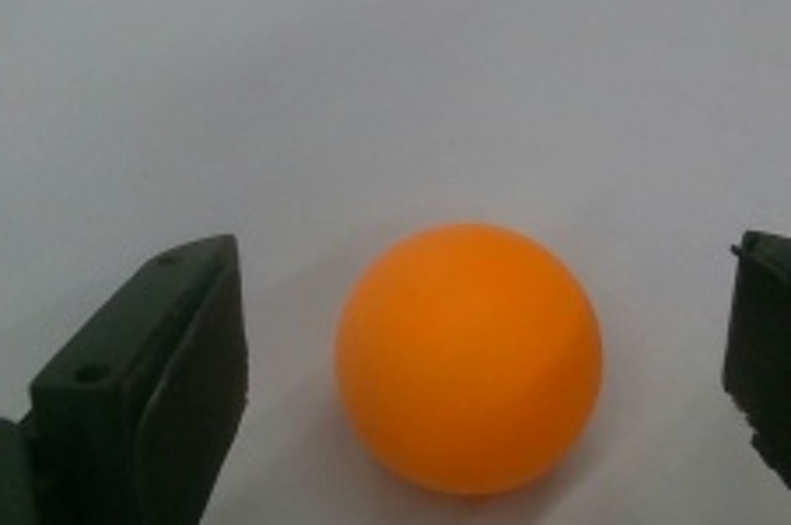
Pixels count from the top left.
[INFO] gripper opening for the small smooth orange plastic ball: 3.7 cm.
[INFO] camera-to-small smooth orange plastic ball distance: 10.1 cm.
